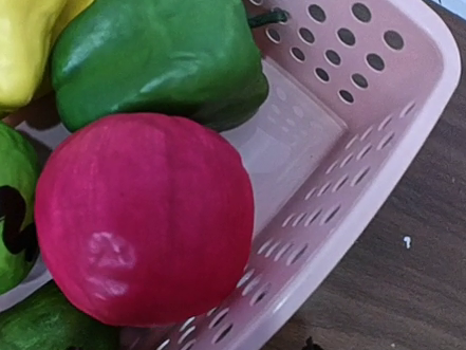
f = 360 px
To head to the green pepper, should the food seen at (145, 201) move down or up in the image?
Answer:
up
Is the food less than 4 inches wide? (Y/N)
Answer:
Y
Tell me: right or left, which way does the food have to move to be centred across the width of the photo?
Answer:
right
